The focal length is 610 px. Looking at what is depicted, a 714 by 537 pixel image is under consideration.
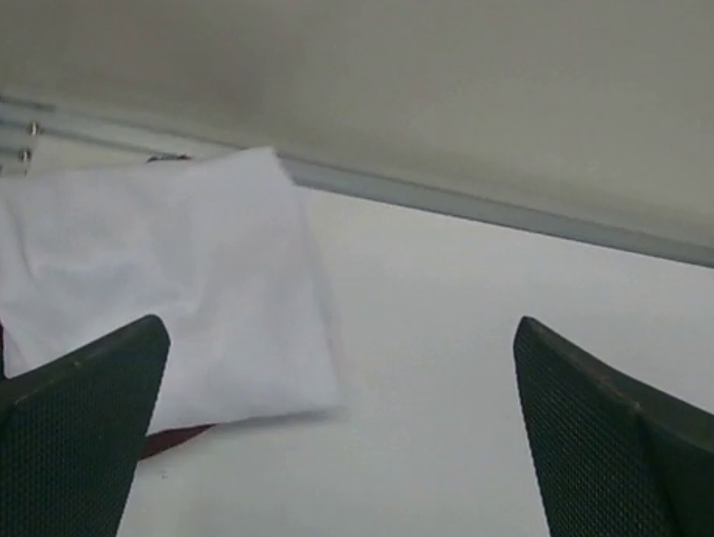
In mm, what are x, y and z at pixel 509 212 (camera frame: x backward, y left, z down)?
(-690, -173, -64)

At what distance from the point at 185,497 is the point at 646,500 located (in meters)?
0.451

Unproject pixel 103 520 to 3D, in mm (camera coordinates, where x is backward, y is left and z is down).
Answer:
(-115, 47, 47)

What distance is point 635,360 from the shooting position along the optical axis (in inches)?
26.23

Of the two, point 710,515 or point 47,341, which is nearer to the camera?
point 710,515

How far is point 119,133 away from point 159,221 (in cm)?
20.8

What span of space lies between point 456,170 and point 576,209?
16.6cm

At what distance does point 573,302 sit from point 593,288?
0.119ft

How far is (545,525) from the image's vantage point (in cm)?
55.8

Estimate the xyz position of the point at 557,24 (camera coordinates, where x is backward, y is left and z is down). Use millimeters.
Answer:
(-454, -151, -184)

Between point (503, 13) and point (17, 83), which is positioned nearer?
point (503, 13)

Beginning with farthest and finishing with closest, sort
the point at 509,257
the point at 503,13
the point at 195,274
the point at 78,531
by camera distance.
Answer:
the point at 509,257, the point at 503,13, the point at 195,274, the point at 78,531

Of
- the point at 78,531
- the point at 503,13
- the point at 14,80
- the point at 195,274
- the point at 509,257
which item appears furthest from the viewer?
the point at 509,257

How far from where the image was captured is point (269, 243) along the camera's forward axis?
452mm

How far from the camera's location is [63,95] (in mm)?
557

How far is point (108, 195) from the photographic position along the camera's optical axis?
0.410m

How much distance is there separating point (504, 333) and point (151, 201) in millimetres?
374

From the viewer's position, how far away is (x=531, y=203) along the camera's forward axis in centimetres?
69.7

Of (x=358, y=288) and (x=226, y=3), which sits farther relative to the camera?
(x=358, y=288)

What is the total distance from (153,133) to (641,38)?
436 mm

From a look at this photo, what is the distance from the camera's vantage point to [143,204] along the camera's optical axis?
0.415 meters

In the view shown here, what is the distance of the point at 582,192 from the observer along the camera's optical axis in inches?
26.63

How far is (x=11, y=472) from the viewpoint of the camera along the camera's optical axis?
0.085 metres
